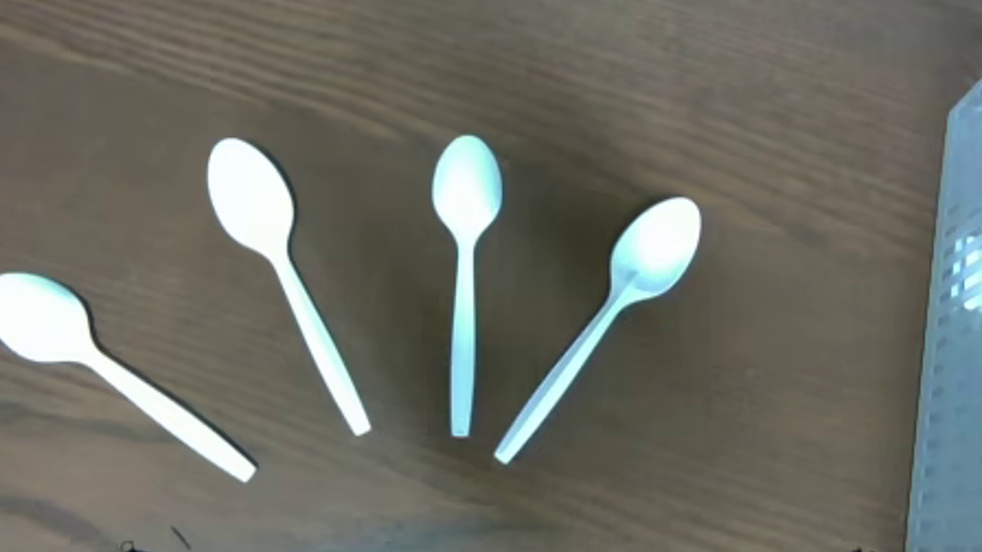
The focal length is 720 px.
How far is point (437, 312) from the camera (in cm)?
36.7
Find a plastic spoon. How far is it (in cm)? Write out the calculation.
Pixel: (470, 176)
Edges: (466, 136), (466, 434)
Size in pixels = 434 - 136 = 298 px
Physical size ≈ 16.3 cm
Distance from the camera = focal length · physical size / size in pixels = 720 · 16.3 / 298 = 39.4 cm
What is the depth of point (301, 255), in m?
0.370
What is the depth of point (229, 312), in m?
0.359
